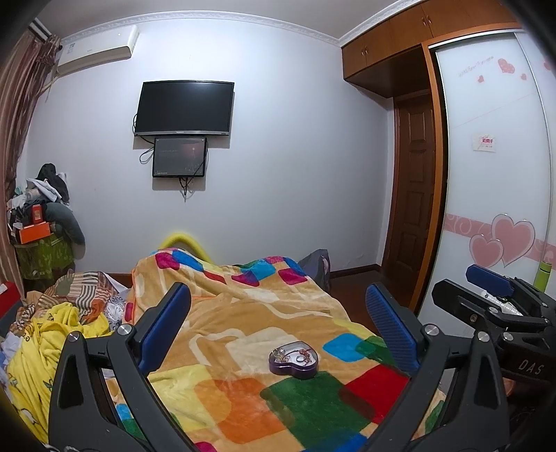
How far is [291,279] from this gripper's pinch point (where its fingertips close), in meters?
0.86

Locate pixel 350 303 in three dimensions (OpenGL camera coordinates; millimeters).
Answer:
(627, -686, -1709)

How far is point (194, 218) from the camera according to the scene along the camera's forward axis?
5.139 feet

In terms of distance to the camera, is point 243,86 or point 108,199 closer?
point 108,199

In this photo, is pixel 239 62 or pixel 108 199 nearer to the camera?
pixel 108 199

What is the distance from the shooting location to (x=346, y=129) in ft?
6.15

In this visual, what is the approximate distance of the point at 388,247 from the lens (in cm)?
220.2

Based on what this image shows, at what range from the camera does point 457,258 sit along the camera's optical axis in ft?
2.99

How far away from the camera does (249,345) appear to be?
0.45 metres

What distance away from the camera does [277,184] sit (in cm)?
174.7

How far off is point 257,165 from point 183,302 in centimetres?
163.7

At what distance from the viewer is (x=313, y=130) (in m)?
1.76

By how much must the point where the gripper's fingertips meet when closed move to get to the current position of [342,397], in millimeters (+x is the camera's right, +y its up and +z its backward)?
(118, -286, -155)

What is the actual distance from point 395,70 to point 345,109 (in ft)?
2.21

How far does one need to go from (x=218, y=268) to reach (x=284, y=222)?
0.94m

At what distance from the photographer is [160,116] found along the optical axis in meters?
1.24

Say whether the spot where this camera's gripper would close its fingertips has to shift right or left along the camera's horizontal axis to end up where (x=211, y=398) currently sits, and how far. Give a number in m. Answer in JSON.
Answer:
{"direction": "left", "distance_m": 0.110}

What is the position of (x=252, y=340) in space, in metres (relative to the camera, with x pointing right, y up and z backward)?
(-0.064, -0.287, -0.472)

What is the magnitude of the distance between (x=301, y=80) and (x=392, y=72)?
2.810 ft

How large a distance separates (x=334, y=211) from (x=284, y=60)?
151.2cm

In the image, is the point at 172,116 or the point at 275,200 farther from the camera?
the point at 275,200

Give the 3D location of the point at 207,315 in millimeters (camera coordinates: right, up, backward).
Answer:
(-198, -254, -534)

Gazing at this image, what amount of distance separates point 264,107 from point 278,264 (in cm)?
127.3

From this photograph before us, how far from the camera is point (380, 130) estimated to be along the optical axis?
80.04 inches

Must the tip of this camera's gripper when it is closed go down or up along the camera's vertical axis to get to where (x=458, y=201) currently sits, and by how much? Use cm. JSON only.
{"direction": "up", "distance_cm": 16.6}
